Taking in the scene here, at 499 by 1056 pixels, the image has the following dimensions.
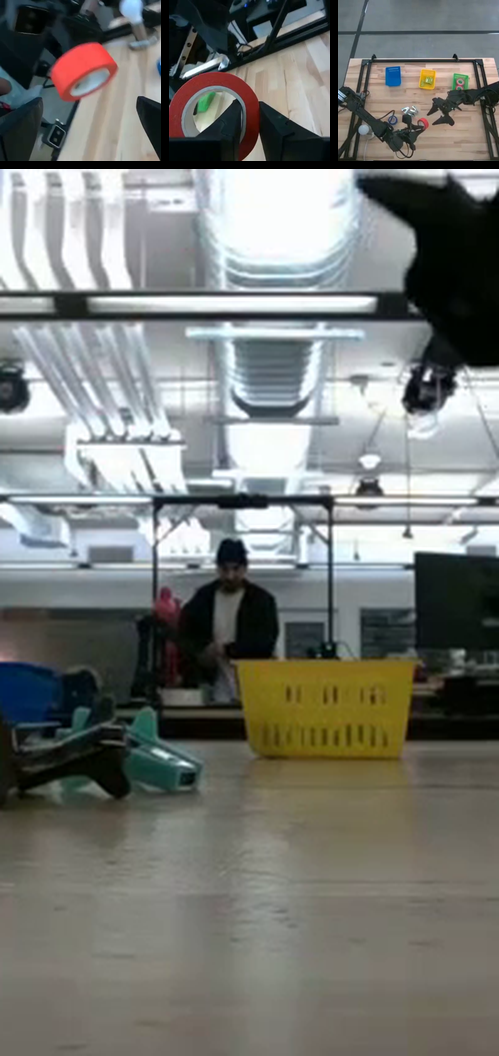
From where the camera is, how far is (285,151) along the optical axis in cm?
5.9

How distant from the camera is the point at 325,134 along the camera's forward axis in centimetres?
26.8

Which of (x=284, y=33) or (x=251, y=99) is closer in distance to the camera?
(x=251, y=99)

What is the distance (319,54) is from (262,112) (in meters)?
0.398

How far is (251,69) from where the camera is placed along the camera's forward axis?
537mm

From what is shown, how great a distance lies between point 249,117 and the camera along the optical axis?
0.097 meters

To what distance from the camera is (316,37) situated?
1.600 feet

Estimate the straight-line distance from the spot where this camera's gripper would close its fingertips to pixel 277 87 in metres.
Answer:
0.311

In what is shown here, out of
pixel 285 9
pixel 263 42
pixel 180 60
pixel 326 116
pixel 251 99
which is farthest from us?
pixel 263 42

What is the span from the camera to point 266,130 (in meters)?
0.082

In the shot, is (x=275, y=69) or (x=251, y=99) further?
(x=275, y=69)

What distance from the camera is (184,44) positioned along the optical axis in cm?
19.0

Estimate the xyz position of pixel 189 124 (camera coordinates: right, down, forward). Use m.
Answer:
(-0.043, 0.031, 0.100)

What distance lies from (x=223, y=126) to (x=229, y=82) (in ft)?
0.125

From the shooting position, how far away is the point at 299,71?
1.361 feet

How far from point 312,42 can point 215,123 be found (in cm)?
48.3

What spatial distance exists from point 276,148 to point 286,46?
0.496m

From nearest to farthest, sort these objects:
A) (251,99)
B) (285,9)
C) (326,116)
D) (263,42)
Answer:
(251,99) < (326,116) < (285,9) < (263,42)

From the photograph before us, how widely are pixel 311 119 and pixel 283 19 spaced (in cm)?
31.6

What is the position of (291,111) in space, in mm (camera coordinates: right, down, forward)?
(94, 69, 335)

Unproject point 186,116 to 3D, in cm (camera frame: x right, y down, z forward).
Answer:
(-4.4, 2.5, 9.7)

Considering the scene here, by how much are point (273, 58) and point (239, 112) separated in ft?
1.495

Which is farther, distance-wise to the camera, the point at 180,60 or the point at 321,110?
the point at 321,110

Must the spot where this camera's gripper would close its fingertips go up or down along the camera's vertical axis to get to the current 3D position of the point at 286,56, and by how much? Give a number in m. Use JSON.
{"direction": "up", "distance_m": 0.101}

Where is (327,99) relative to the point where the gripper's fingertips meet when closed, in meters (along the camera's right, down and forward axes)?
(0.161, 0.020, 0.205)

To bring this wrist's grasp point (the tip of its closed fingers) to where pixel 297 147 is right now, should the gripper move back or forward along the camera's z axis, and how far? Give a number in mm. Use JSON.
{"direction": "back", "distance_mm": 60}

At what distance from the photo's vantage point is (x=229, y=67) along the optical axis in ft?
1.933
